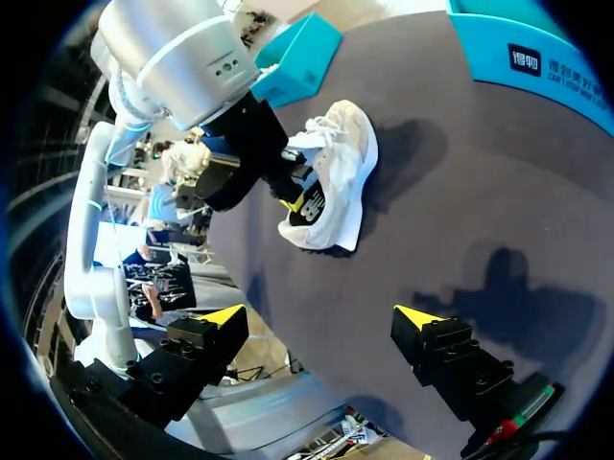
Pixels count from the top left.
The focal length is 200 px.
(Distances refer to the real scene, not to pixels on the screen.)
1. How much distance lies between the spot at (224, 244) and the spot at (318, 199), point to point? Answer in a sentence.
The spot at (318, 199) lies at a distance from the spot at (224, 244) of about 61.1 centimetres.
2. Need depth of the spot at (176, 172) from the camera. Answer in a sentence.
The distance from the camera to the spot at (176, 172) is 249.6 centimetres.
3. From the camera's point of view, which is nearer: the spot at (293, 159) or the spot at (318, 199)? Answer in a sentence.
Of the two, the spot at (293, 159) and the spot at (318, 199), the one nearest the camera is the spot at (293, 159).
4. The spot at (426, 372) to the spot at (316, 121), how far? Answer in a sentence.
Measured point to point, the spot at (426, 372) and the spot at (316, 121) are 34.4 centimetres apart.
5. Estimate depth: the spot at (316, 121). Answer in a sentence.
The z-distance from the camera to the spot at (316, 121) is 29.6 centimetres.
